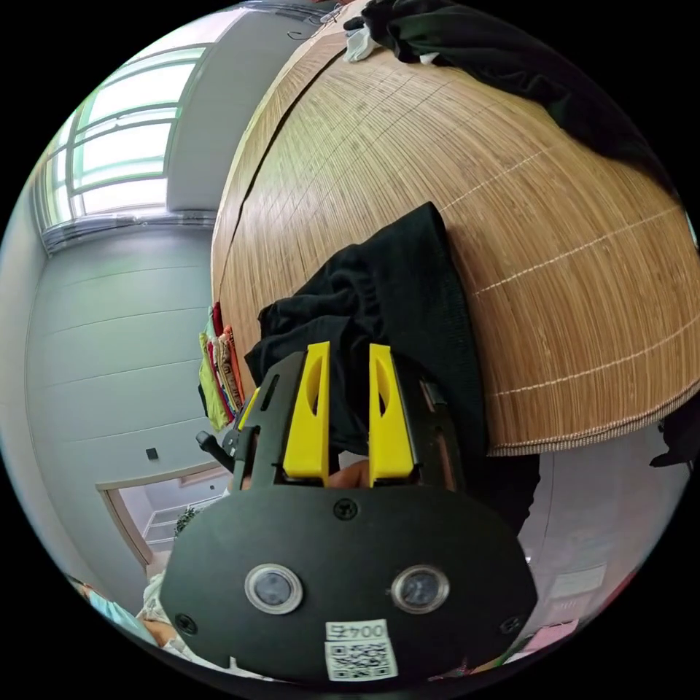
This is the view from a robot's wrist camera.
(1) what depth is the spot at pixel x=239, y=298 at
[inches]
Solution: 26.2 in.
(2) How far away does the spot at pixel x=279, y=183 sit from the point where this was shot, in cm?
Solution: 34.2 cm.
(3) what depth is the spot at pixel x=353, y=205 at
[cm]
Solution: 19.6 cm.
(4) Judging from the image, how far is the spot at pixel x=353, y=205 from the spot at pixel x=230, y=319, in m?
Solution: 0.902 m.
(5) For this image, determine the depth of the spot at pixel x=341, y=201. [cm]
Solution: 21.0 cm.
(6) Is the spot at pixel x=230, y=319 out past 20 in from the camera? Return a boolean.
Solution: True
